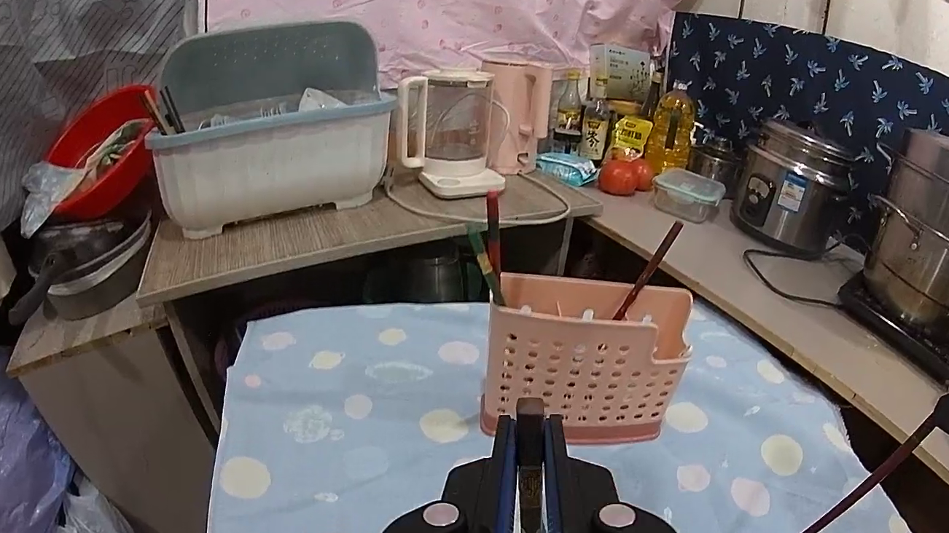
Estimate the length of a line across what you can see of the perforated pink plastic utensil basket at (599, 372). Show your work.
Physical size ≈ 15.8 cm
Opposite edges: (579, 442), (595, 281)
Size in pixels = sqrt((595 - 579)^2 + (442 - 281)^2) = 162 px
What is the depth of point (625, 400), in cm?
40.8
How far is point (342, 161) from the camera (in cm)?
62.4
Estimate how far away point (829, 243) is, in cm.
97.2
